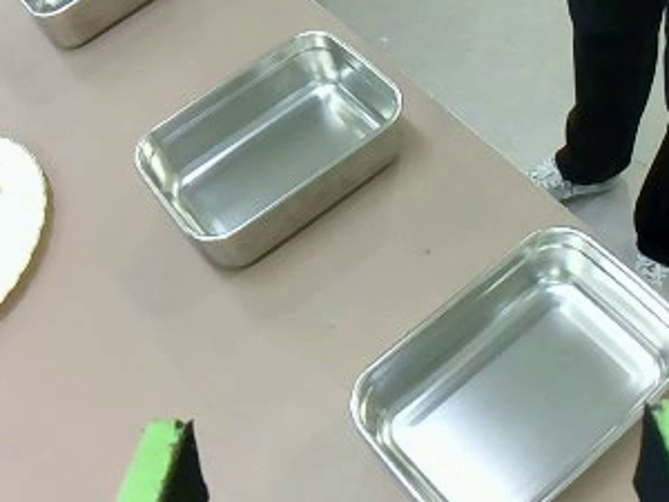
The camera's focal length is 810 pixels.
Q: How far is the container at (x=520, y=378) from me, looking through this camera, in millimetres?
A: ~497 mm
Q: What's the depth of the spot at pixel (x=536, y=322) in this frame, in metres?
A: ~0.511 m
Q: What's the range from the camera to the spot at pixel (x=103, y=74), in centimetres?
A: ~72.7 cm
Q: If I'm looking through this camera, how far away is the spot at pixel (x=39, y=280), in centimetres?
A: ~61.5 cm
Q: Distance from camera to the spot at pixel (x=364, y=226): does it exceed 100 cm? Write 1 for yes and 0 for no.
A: 0
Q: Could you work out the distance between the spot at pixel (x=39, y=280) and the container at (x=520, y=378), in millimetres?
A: ~377 mm
